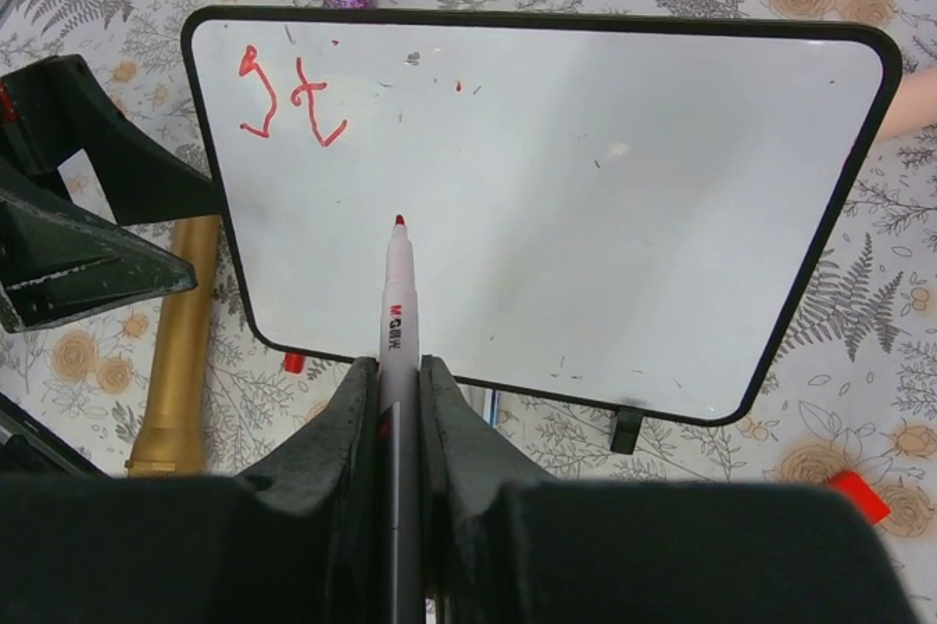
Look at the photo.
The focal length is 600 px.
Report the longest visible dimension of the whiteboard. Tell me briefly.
Tip to tip, the whiteboard measures about 29.5 cm.
